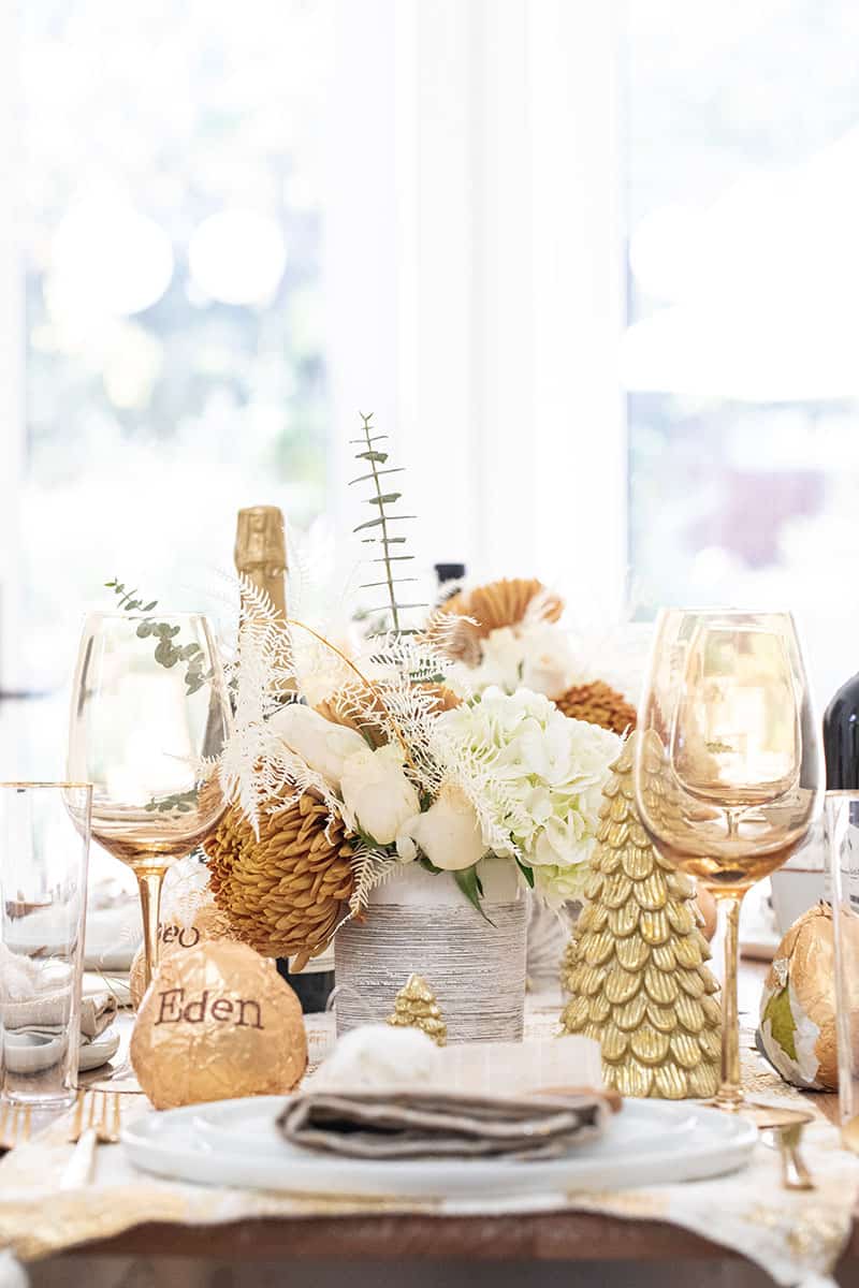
<question>Does the floral arrangement located at (388,761) measure less than 0.39 feet from side to side?</question>
<answer>no</answer>
<question>i wonder if the birch bark vase is wider than 0.1 feet</question>
<answer>yes</answer>
<question>How long is the white dinner plate located at (292,1168) at its longest point?</question>
<answer>0.9 feet</answer>
<question>the white dinner plate located at (292,1168) or the floral arrangement located at (388,761) nearer to camera</question>
<answer>the white dinner plate</answer>
<question>how far is the floral arrangement located at (388,761) from the dark wine bottle located at (271,579) in real life</question>
<answer>0.7 feet</answer>
<question>What length does the dark wine bottle located at (271,579) have?</question>
<answer>1.0 feet</answer>
